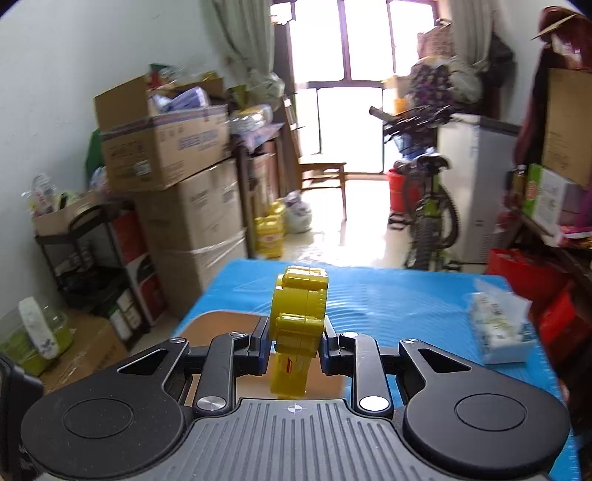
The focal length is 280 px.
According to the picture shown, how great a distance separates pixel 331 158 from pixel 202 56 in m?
1.243

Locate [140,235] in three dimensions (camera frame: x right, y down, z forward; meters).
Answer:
(-0.627, -0.103, 0.993)

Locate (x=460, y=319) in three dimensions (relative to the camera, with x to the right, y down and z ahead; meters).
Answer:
(0.306, 0.109, 0.440)

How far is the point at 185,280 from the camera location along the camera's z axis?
1.035m

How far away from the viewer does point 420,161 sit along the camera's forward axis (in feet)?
2.560

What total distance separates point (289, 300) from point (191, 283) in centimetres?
100.8

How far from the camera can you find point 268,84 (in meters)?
1.499

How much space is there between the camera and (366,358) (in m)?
0.079

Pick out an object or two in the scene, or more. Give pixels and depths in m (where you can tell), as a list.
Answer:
- chair (326, 174)
- white tissue box (500, 333): 0.330 m
- bicycle (426, 207): 0.940 m

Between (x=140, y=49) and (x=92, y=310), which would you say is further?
(x=140, y=49)

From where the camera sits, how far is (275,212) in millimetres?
1691

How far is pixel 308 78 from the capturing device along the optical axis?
2546 mm

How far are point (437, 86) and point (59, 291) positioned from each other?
2.490 metres

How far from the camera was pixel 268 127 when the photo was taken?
1.492 metres

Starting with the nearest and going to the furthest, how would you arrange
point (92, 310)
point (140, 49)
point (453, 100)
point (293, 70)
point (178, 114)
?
1. point (178, 114)
2. point (92, 310)
3. point (140, 49)
4. point (453, 100)
5. point (293, 70)

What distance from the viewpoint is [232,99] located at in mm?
1563

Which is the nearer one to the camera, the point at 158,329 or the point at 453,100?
the point at 158,329

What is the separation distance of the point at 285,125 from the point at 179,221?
1214 millimetres
